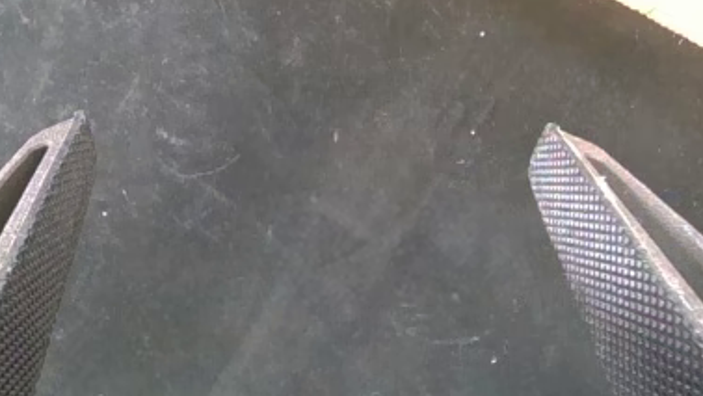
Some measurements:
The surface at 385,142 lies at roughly 255 mm from the camera.
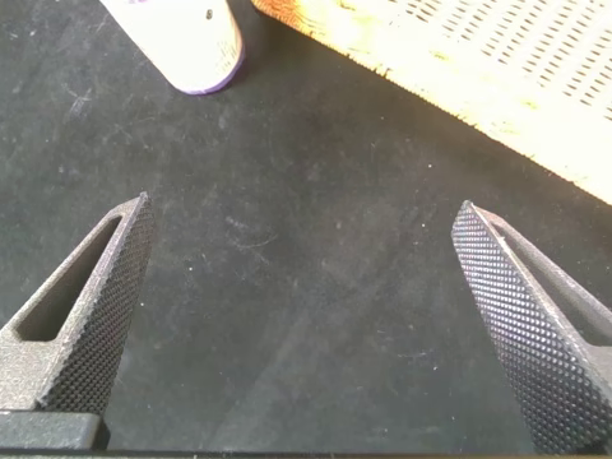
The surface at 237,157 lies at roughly 299 mm from the camera.
